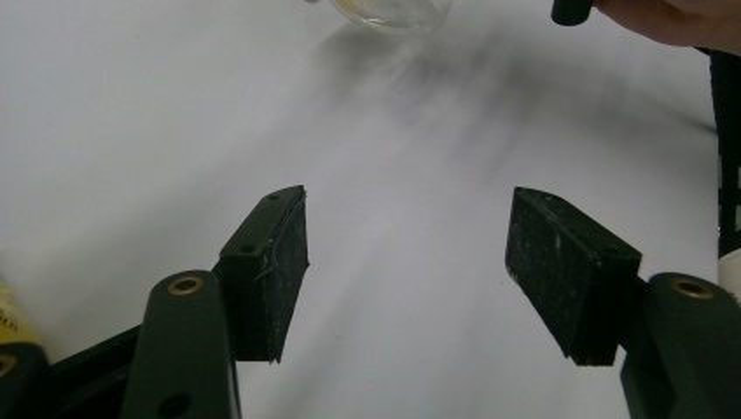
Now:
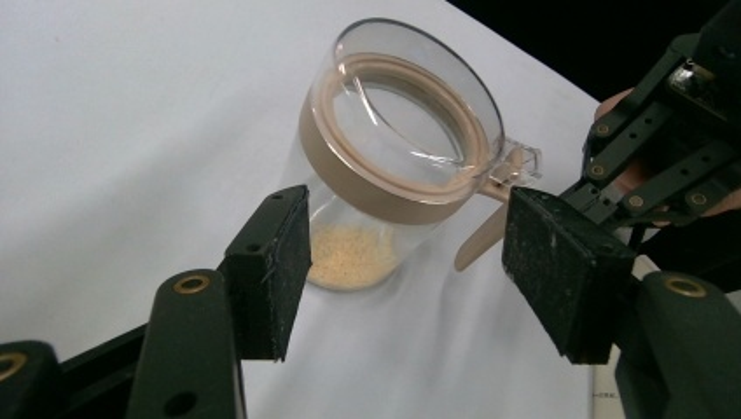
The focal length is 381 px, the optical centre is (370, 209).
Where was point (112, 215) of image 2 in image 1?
[193, 208]
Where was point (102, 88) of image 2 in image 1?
[179, 81]
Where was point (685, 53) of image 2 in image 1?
out of view
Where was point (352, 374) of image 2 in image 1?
[437, 376]
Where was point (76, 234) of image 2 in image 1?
[161, 227]
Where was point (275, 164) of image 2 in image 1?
[348, 151]
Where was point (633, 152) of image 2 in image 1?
out of view
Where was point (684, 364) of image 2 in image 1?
on the gripper
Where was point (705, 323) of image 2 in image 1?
on the gripper
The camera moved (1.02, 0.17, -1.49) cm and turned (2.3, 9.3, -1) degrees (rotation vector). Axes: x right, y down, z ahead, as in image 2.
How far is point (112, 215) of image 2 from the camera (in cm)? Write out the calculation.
Match in image 1: (193, 208)
Lens distortion: small
With the camera's turn undone = (193, 208) rotated by (-2.3, -9.3, 1) degrees = (111, 220)
Disparity in y = 220 - 215 = 5 px, too small to triangulate
Depth by eye ≈ 18.3 cm
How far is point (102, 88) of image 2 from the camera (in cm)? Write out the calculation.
Match in image 1: (179, 81)
Lens distortion: small
With the camera's turn undone = (179, 81) rotated by (-2.3, -9.3, 1) degrees = (100, 82)
Disparity in y = 82 - 88 = -6 px, too small to triangulate
Depth by eye ≈ 21.7 cm
